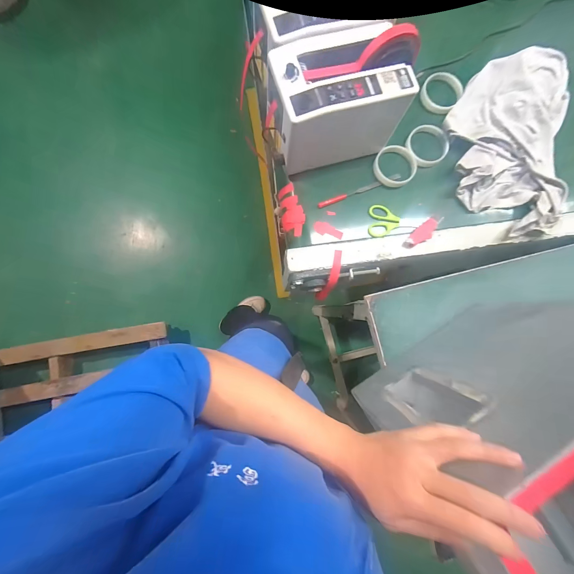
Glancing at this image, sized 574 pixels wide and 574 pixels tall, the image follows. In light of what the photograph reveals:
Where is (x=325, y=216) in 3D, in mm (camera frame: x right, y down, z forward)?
(76, -141, 528)

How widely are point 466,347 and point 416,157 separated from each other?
373mm

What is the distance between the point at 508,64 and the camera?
534 millimetres

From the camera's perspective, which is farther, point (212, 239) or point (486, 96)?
point (212, 239)

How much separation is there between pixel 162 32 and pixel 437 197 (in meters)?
1.57

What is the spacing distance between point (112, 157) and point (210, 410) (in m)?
1.80

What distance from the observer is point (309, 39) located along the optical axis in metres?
0.41

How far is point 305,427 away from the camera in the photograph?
269 millimetres

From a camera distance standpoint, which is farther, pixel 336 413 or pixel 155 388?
pixel 336 413

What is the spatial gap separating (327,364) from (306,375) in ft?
0.35

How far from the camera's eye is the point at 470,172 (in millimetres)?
521

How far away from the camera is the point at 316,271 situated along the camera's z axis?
510mm

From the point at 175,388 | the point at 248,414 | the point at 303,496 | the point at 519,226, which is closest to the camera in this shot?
the point at 303,496

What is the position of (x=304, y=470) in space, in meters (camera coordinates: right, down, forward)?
(0.015, 0.153, 0.223)

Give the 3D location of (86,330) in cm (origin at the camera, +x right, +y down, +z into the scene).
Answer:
(-97.7, 21.2, 129.4)

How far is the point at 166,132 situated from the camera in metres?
1.44

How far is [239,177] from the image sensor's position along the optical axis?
155.2 cm

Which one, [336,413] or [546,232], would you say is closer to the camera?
[546,232]

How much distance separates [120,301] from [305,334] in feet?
3.17

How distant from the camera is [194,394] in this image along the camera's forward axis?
0.794 ft

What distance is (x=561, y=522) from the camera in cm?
48.2

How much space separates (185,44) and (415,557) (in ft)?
6.17

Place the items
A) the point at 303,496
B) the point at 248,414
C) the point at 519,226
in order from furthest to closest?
the point at 519,226 > the point at 248,414 > the point at 303,496
